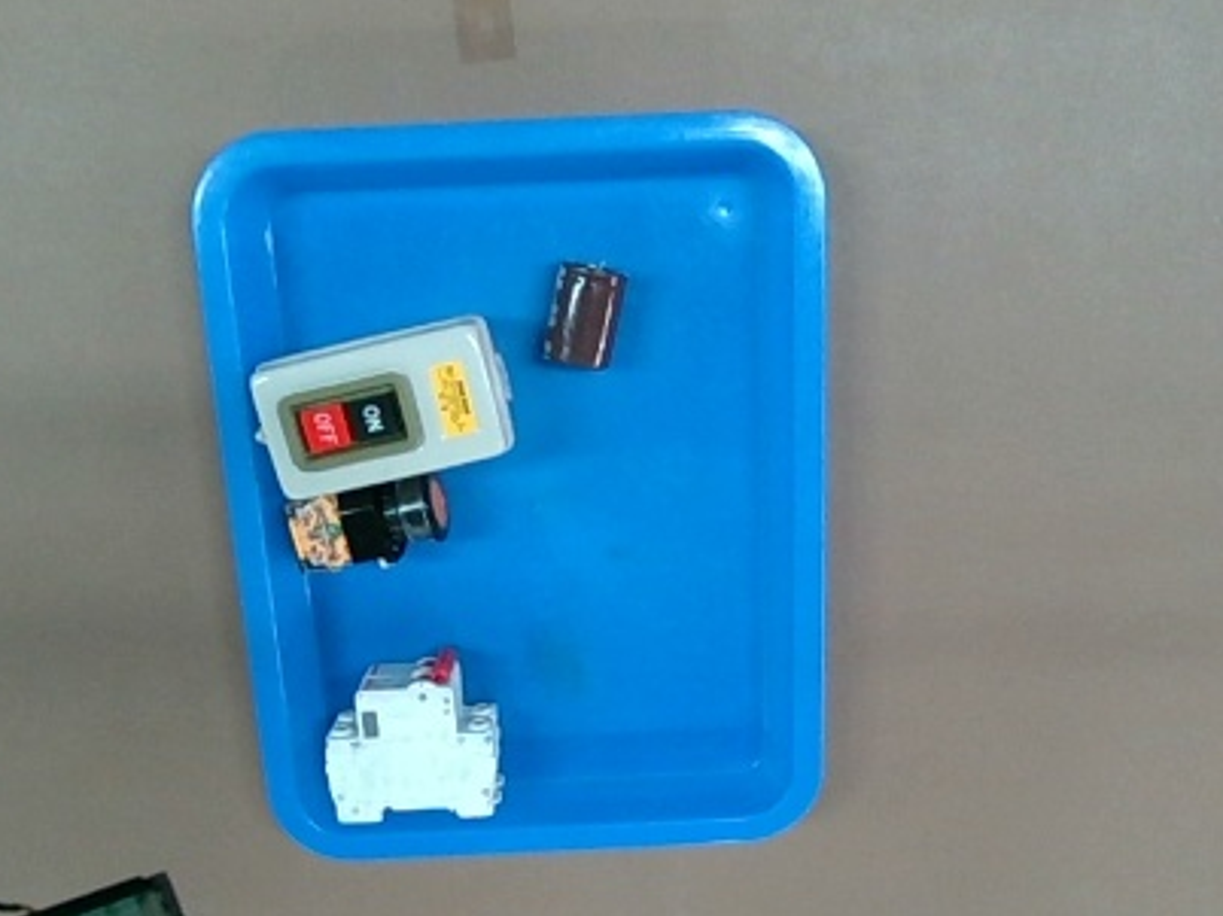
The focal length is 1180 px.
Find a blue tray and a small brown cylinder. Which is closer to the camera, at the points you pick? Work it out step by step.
Blue tray: at (625, 585), depth: about 56.4 cm
Small brown cylinder: at (582, 327), depth: about 50.7 cm
Depths: 50.7 < 56.4
Closer to the camera: small brown cylinder
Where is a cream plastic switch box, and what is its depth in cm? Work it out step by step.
Position in the image: (387, 406)
Edges: (259, 435), (506, 382)
Span in pixels = sqrt((506 - 259)^2 + (435 - 382)^2) = 253 px
Real span: about 10.4 cm
Depth = focal length * real span / span in pixels = 1180 * 10.4 / 253 = 48.5 cm
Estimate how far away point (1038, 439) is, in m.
0.548
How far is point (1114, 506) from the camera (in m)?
0.558
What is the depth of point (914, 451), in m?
0.549
